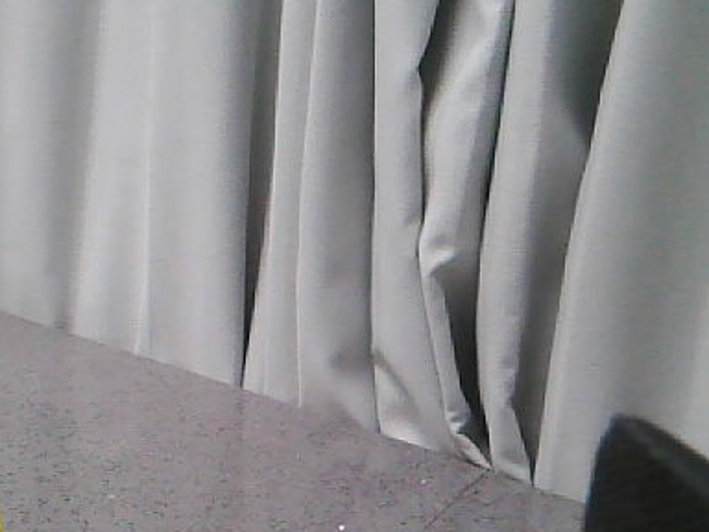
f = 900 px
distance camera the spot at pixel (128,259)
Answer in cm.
The camera is 76.2 cm from the spot at pixel (128,259).
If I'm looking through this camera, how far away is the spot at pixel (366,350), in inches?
Approximately 25.9 in.
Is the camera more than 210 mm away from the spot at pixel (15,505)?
yes
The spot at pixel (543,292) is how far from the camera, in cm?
The depth is 57.7 cm.
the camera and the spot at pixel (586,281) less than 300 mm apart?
no
